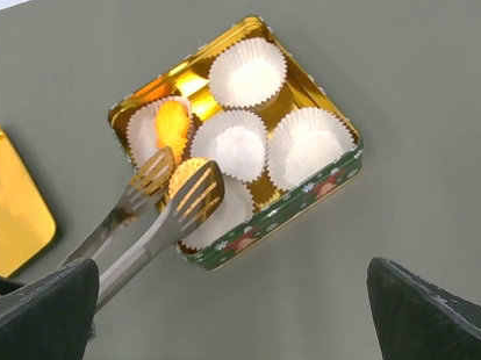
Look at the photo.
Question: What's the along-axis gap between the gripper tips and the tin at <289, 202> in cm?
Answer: 15.4 cm

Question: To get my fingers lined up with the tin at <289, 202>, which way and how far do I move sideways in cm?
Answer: Right by 4.1 cm

